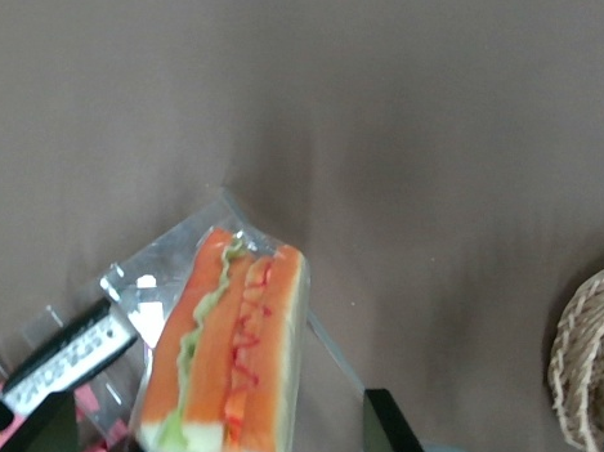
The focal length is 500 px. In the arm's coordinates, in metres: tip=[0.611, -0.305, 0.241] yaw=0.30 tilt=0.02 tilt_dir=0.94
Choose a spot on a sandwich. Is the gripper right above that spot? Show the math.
Sandwich: at (217, 420)
Where the gripper would land: (224, 395)
Gap right in the image ≈ -0.001 m
Gap up in the image ≈ -0.003 m
Image right, in the arm's axes = (cos(yaw), sin(yaw)) = (cos(0.30), sin(0.30)) = (0.955, 0.296)
Image up, in the arm's axes = (-sin(yaw), cos(yaw)) = (-0.296, 0.955)
Move = gap right × image right + gap up × image up = -0.001 × (0.955, 0.296) + (-0.003) × (-0.296, 0.955) = (0.000, -0.003) m
Goal = tip + move = (0.611, -0.305) + (0.000, -0.003) = (0.611, -0.308) m
Distance to move = √(0.000² + (-0.003)²) = 0.003 m
Lined up (within 0.02 m)? 0.003 < 0.02, so yes
